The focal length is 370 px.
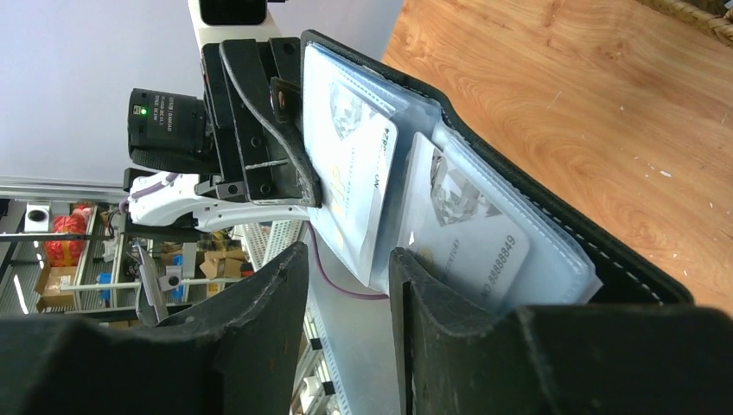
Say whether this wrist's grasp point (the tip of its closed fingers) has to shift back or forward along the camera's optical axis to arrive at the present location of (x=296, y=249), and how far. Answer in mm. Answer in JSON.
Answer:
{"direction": "back", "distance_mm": 20}

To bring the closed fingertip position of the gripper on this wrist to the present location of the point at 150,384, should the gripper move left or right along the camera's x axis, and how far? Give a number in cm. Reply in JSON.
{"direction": "left", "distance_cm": 2.1}

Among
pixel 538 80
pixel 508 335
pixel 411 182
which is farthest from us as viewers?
pixel 538 80

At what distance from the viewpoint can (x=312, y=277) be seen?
98.5 cm

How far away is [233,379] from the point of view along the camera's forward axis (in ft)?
0.217

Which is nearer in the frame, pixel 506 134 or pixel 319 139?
pixel 319 139

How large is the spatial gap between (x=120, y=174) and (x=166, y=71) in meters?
0.252

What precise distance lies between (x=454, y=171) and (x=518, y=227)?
26 millimetres

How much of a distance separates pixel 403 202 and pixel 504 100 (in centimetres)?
37.0

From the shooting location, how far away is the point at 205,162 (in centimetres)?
31.6

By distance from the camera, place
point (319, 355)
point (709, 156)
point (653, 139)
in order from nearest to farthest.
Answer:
point (709, 156)
point (653, 139)
point (319, 355)

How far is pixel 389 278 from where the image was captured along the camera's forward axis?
14.8cm

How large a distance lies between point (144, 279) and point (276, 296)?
73.7 centimetres

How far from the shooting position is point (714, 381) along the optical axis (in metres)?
0.030

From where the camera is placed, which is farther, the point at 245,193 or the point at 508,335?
the point at 245,193

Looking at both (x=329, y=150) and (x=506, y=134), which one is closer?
(x=329, y=150)

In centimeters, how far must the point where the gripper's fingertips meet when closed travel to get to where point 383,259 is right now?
1.5

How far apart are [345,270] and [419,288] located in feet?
2.396

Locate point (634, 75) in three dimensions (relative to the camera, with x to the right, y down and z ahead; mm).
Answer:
(238, -114, 322)

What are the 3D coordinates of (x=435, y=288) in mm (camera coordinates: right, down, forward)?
(18, 21, 94)

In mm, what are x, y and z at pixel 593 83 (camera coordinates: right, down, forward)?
(222, -117, 353)

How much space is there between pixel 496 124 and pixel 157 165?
37.3cm

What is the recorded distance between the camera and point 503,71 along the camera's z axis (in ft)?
1.474

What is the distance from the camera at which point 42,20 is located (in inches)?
21.96

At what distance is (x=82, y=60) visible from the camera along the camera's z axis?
0.608 m

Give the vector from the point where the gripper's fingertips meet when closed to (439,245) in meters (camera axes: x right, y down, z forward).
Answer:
(0.031, -0.005, -0.027)

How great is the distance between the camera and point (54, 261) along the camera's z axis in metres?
3.682
